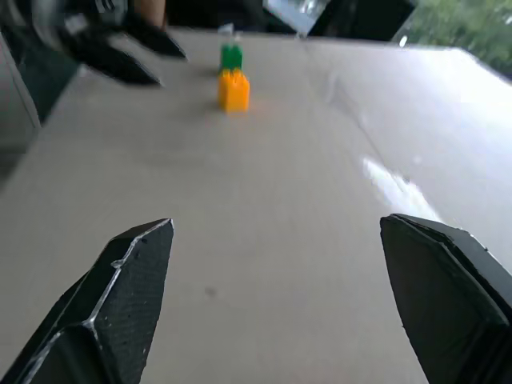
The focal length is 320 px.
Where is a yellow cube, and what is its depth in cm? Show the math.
Pixel: (234, 84)
Opposite edges: (233, 70), (233, 111)
Span in pixels = 111 - 70 = 41 px
Actual span ~ 5.1 cm
Depth = focal length * actual span / span in pixels = 320 * 5.1 / 41 = 39.8 cm
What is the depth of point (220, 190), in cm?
30.7
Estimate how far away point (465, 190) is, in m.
0.353
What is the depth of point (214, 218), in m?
0.279
